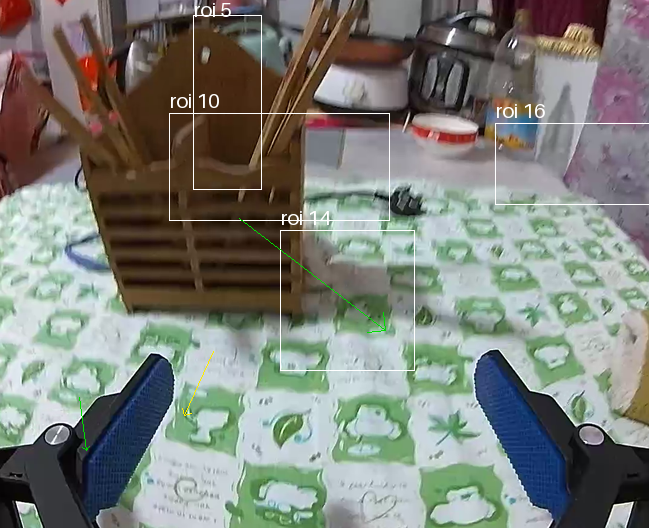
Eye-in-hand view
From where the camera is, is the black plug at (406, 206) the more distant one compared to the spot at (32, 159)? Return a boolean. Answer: false
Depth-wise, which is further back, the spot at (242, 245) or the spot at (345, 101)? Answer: the spot at (345, 101)
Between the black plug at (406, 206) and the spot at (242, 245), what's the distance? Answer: around 220 millimetres
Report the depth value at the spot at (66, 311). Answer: around 250 millimetres
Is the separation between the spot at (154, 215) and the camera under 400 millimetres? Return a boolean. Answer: true
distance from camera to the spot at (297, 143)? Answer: around 196 millimetres
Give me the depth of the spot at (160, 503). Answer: around 144 millimetres
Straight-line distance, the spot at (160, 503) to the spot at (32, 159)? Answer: around 2328 millimetres
